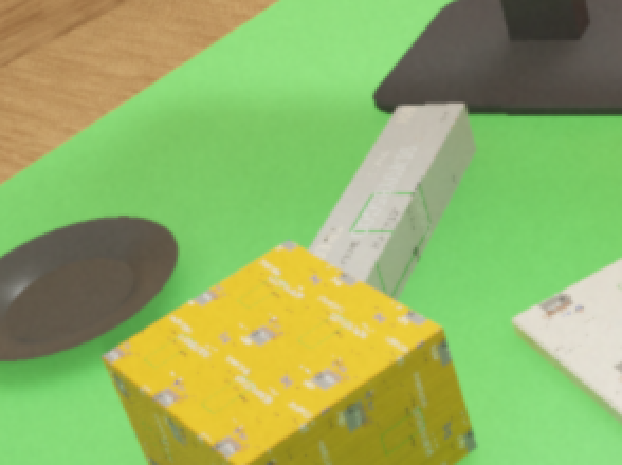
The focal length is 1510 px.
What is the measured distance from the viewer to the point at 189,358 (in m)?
0.750

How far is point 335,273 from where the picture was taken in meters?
0.776

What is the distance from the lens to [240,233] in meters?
0.990

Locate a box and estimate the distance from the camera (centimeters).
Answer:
[297, 394], 70.2 centimeters

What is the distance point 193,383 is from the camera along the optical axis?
2.401ft

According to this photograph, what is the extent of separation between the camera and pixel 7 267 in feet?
3.320

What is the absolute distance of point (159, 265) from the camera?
3.151 feet

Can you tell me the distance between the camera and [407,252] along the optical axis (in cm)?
88.9
